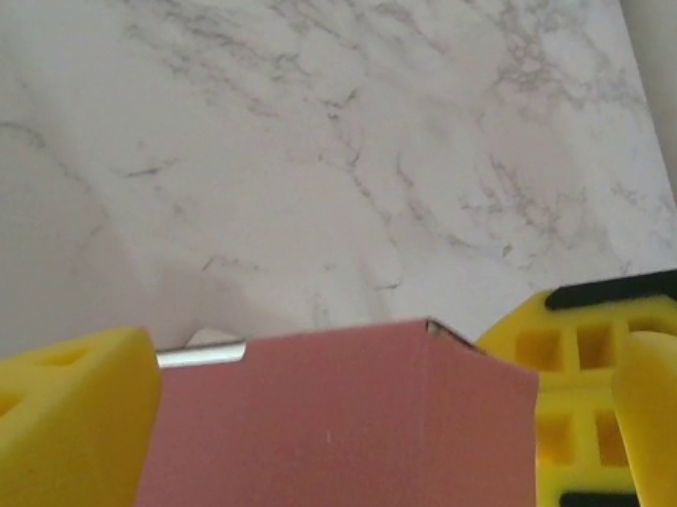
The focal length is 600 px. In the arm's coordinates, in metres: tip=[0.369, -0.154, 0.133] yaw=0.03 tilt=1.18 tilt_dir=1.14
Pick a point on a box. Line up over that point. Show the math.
Box: pixel (387, 433)
Going straight down, the gripper lands at: (306, 372)
Gap right in the image ≈ 0.003 m
Gap up in the image ≈ -0.011 m
Image right, in the arm's axes = (cos(yaw), sin(yaw)) = (cos(0.03), sin(0.03)) = (1.000, 0.030)
Image up, in the arm's axes = (-sin(yaw), cos(yaw)) = (-0.030, 1.000)
Move = gap right × image right + gap up × image up = 0.003 × (1.000, 0.030) + (-0.011) × (-0.030, 1.000) = (0.003, -0.011) m
Goal = tip + move = (0.369, -0.154) + (0.003, -0.011) = (0.372, -0.165) m
Length of the move = √(0.003² + (-0.011)²) = 0.011 m
Lined up before the move (within 0.02 m)? 0.011 < 0.02, so yes
